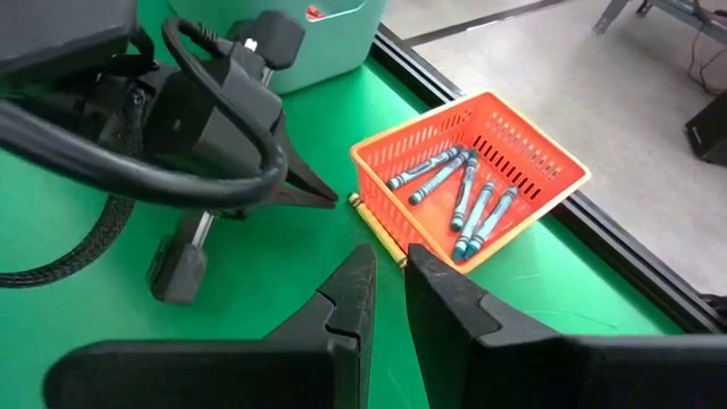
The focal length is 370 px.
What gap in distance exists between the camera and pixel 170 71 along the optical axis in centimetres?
18.6

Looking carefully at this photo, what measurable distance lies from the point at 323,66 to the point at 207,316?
24.3 cm

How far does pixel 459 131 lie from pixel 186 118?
0.236 meters

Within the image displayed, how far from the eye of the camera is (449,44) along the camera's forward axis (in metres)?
2.051

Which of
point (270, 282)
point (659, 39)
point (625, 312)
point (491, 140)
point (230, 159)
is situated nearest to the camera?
point (230, 159)

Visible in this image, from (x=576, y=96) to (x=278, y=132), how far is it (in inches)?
84.27

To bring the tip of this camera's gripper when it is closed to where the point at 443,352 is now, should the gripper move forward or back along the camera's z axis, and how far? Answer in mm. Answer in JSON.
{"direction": "back", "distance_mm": 34}

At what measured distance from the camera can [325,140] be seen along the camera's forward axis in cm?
33.3

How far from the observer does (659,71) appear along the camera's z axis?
7.186ft

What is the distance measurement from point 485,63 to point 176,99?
82.60 inches

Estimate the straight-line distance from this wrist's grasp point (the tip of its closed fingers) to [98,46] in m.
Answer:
0.120

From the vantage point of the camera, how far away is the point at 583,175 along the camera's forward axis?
273 mm

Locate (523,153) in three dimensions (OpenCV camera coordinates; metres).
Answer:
(0.137, -0.040, 0.309)

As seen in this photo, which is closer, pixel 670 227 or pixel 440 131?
pixel 440 131

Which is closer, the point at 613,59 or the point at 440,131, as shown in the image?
the point at 440,131

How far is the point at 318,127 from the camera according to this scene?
34.1 centimetres

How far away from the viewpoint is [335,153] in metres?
0.326

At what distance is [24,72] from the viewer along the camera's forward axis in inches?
4.46

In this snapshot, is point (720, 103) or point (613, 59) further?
point (613, 59)

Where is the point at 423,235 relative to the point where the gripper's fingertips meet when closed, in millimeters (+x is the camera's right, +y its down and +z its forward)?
(27, 2, 113)

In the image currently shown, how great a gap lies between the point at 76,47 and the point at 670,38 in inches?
132.36

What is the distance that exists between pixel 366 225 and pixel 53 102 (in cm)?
19.9

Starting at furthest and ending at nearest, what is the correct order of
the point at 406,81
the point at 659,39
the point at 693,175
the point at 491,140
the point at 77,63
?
the point at 659,39 → the point at 693,175 → the point at 406,81 → the point at 491,140 → the point at 77,63

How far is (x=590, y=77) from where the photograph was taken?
6.735ft

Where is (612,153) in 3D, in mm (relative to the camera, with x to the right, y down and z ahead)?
(1170, -222, 1694)

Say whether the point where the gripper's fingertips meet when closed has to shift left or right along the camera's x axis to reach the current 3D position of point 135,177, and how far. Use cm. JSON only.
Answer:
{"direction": "left", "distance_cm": 4.8}

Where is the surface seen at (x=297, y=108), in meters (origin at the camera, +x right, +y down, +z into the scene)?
(-0.060, -0.089, 0.352)
